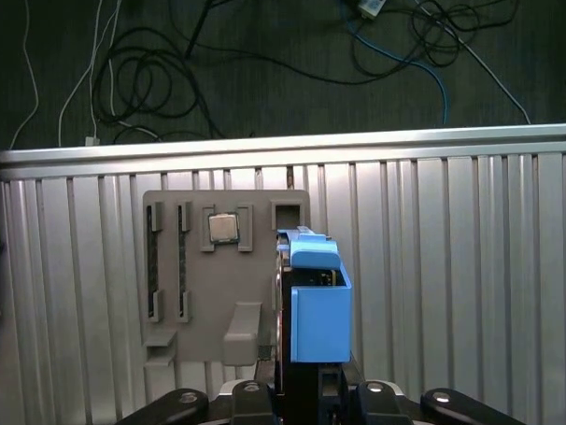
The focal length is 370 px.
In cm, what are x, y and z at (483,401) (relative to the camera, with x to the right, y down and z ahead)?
(26.8, 25.2, 48.1)

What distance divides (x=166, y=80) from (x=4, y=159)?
93.3cm

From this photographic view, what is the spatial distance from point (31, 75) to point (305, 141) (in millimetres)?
1315

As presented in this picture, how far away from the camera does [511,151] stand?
471mm

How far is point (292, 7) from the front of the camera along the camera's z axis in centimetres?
129.8

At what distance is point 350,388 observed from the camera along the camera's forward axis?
114mm

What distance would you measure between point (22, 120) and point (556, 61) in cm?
192.3

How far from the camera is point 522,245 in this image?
0.477 m

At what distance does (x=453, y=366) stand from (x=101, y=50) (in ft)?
4.687

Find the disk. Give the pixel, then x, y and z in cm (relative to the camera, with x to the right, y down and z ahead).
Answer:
(319, 306), at (1.1, 2.9, 11.4)

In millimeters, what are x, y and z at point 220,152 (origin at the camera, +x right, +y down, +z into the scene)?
(-78, -76, 470)

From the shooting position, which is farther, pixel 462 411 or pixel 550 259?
pixel 550 259

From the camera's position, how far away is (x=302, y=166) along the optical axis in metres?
0.471

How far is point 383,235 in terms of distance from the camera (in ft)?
1.557

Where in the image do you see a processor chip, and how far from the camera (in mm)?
(222, 227), 451 mm

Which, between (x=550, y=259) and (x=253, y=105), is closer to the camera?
(x=550, y=259)

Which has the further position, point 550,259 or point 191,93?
point 191,93

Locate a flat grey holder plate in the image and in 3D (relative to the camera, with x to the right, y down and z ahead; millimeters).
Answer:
[193, 299], at (-112, 110, 465)

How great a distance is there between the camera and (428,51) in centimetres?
130.7

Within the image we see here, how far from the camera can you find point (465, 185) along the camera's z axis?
1.553 feet
